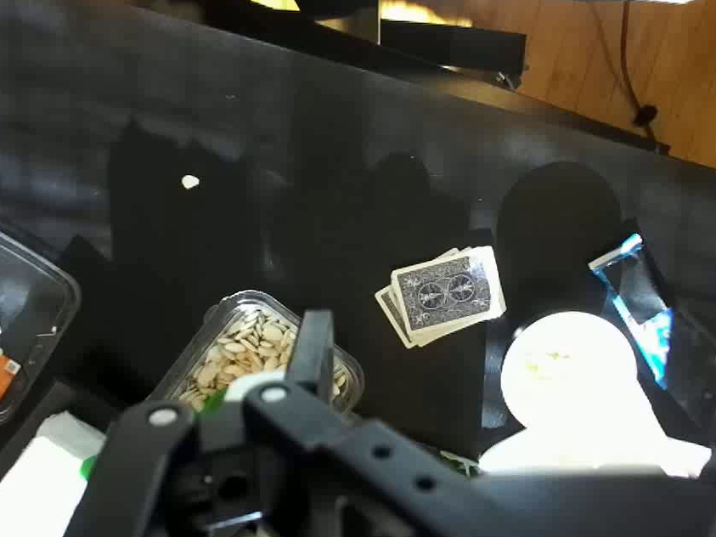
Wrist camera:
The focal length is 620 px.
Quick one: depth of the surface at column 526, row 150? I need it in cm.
The surface at column 526, row 150 sits about 54.6 cm away.

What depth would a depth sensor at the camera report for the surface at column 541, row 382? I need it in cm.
Approximately 56.8 cm.

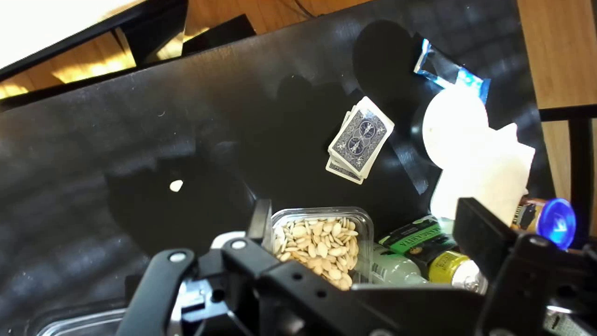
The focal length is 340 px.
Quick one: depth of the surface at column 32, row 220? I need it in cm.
The surface at column 32, row 220 sits about 35.1 cm away.

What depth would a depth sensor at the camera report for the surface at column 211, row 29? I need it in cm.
Approximately 102.9 cm.

